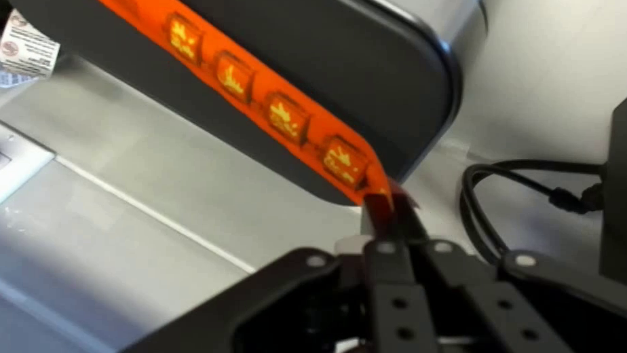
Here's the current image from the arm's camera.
Quick check: how far is the spot at (182, 284) from the spot at (486, 20) (inches)?
10.3
please estimate depth for the spot at (526, 227)
Measure in inches.
17.9
Give the depth of the spot at (184, 350) relative to the camera. Measure in inches.
3.5
